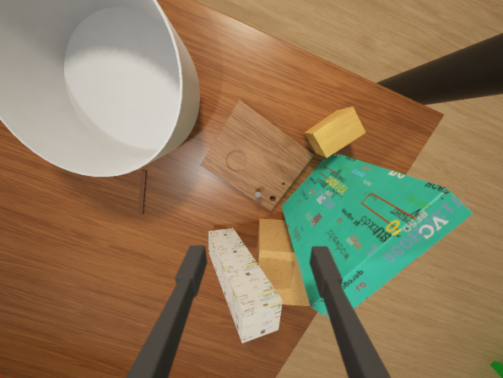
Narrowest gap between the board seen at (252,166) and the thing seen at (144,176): 9.9 cm
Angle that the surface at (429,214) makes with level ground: 0 deg
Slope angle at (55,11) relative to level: 85 deg
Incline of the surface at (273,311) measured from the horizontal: 25 deg
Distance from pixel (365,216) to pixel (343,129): 14.8 cm
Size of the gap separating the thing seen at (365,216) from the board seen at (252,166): 1.4 cm
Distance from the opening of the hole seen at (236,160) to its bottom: 0.4 cm
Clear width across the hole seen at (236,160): 3.5 cm
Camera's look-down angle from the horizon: 74 deg
